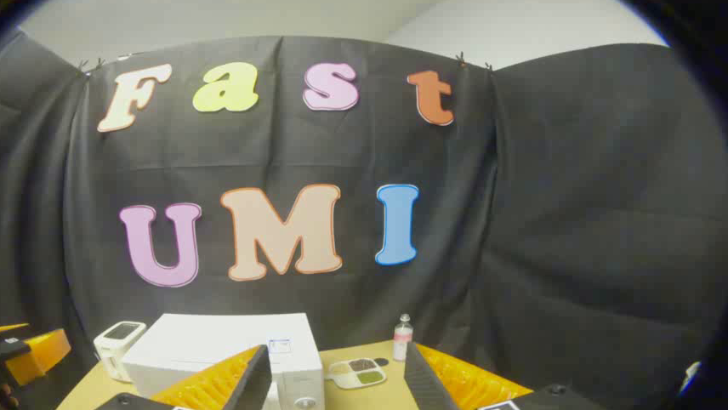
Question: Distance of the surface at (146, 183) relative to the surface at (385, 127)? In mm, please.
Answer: roughly 843 millimetres

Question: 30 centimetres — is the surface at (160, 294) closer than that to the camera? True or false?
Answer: false

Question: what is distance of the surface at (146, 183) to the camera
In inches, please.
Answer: roughly 26.0 inches

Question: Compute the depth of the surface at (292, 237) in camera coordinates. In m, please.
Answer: roughly 0.807 metres

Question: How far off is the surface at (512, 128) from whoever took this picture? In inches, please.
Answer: roughly 41.0 inches

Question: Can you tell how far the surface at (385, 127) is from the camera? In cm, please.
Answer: roughly 94.6 centimetres

